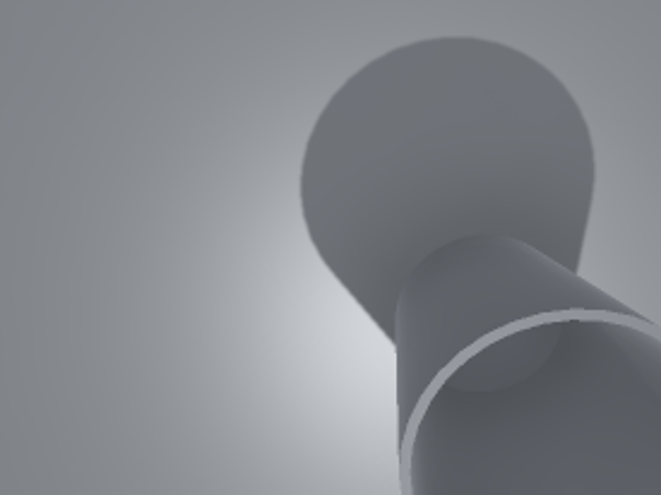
The camera depth at the spot at pixel 409,306 is 13.2 inches.
Seen from the camera, the spot at pixel 157,306 lies at a depth of 14.2 inches.
From the viewpoint of this photo, the cup at pixel 549,428 is 13.8 inches away.
The vector from the spot at pixel 385,361 to the cup at pixel 549,428 has a length of 2.4 inches.
Judging by eye, the spot at pixel 385,361 is 14.7 inches from the camera.
From where the picture was taken, the spot at pixel 25,126 is about 13.2 inches away.
The distance between the lens and the spot at pixel 258,337 is 14.5 inches.
